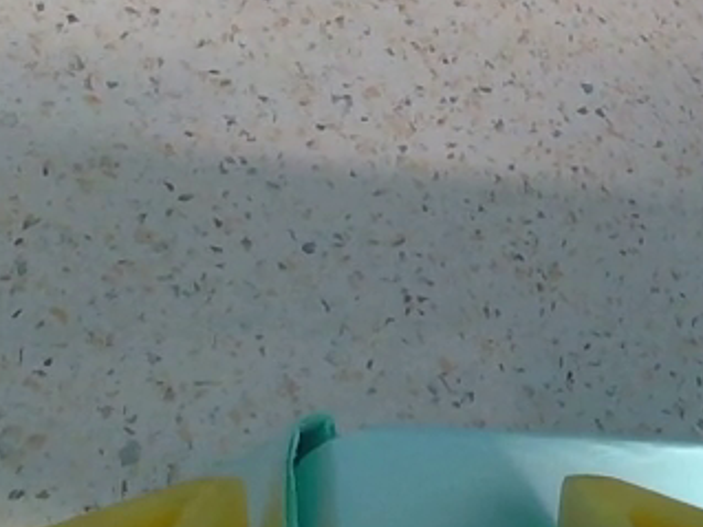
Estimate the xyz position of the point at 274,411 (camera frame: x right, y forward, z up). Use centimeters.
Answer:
(-1.7, 19.5, -3.3)

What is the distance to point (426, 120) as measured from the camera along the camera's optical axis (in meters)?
0.236

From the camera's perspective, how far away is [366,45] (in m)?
0.236

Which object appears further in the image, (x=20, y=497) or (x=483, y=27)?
(x=483, y=27)

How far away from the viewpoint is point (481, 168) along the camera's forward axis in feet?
0.778

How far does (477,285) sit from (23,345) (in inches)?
4.34

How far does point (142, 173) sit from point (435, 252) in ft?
0.250

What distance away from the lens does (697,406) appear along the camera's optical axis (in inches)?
9.39

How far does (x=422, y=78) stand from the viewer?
240mm

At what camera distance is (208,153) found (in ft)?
0.685

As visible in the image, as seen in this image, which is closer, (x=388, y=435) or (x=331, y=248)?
(x=388, y=435)

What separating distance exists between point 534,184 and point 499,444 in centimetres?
15.5

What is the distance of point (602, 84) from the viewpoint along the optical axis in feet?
0.870

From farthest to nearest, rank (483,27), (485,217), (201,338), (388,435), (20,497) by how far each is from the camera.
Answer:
(483,27) → (485,217) → (201,338) → (20,497) → (388,435)

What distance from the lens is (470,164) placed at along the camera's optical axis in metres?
0.237

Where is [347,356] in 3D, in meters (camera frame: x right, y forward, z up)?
(-0.001, 0.205, -0.022)

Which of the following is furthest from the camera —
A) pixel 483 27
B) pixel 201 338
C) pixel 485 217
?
pixel 483 27

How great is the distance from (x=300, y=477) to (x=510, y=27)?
0.197 metres

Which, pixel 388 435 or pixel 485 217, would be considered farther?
pixel 485 217

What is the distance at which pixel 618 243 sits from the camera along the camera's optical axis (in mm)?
246

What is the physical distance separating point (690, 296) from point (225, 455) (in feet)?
0.476

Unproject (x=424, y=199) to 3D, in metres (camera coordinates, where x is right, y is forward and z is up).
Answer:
(0.019, 0.227, 0.017)

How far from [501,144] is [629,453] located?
151 mm
